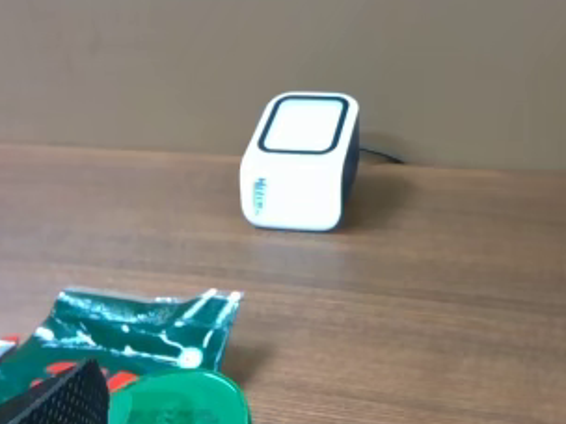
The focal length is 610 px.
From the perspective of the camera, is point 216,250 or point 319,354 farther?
point 216,250

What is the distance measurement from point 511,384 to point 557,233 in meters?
0.189

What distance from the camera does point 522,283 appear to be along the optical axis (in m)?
0.428

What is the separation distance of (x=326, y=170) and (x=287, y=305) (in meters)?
0.126

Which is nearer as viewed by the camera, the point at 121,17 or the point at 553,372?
the point at 553,372

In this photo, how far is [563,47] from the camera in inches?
20.63

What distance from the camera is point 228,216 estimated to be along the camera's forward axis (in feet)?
1.886

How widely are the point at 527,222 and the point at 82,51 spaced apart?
20.35 inches

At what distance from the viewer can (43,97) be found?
30.12 inches

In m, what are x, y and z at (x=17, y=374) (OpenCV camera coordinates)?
(-0.150, 0.093, 0.391)

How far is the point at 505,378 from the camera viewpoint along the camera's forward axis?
0.349 metres

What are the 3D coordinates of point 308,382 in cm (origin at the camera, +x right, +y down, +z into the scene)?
(1.7, 10.1, 37.0)

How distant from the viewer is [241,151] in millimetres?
705

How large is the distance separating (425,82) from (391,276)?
0.231 metres

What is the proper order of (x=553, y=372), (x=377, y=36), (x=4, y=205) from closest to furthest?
(x=553, y=372)
(x=377, y=36)
(x=4, y=205)

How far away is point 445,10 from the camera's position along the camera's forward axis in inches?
21.57

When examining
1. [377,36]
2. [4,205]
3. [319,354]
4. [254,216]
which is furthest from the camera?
[4,205]

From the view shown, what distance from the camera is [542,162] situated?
584 mm

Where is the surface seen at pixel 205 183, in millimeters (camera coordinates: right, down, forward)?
(-75, -30, 644)

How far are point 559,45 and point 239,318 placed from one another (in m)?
0.378

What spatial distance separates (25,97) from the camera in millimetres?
775

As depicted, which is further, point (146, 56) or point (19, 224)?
point (146, 56)

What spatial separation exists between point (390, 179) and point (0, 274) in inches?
13.65
